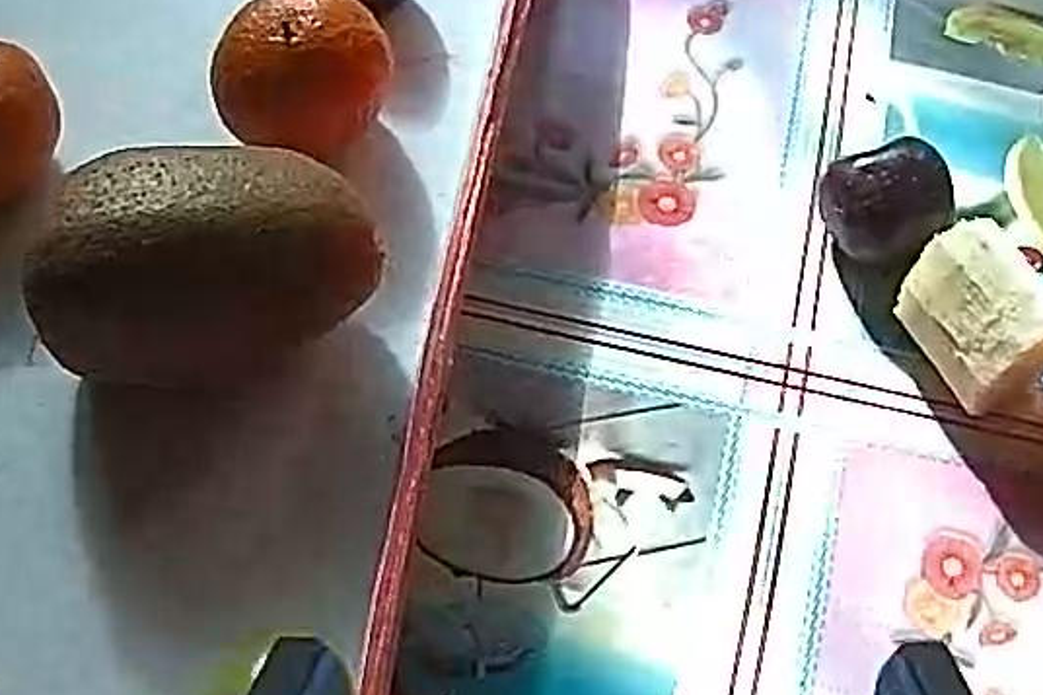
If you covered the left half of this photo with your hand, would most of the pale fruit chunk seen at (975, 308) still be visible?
Yes.
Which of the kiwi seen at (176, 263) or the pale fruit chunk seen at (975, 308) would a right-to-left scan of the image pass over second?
The kiwi.
